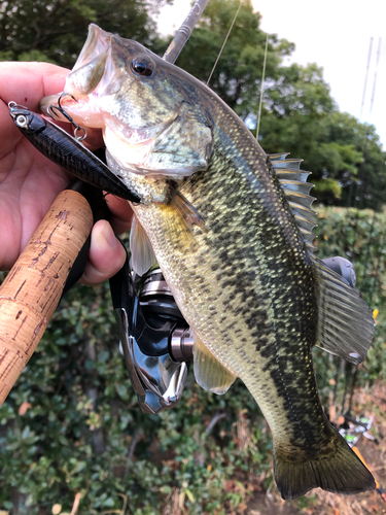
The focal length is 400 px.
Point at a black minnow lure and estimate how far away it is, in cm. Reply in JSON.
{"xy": [68, 152], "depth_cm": 14.7}
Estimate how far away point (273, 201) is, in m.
0.20
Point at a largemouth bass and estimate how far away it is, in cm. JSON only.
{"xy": [229, 247], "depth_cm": 19.0}
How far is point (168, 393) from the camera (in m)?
0.20
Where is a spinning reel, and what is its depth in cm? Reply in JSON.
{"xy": [162, 334], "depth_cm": 22.1}
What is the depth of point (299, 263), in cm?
20.5
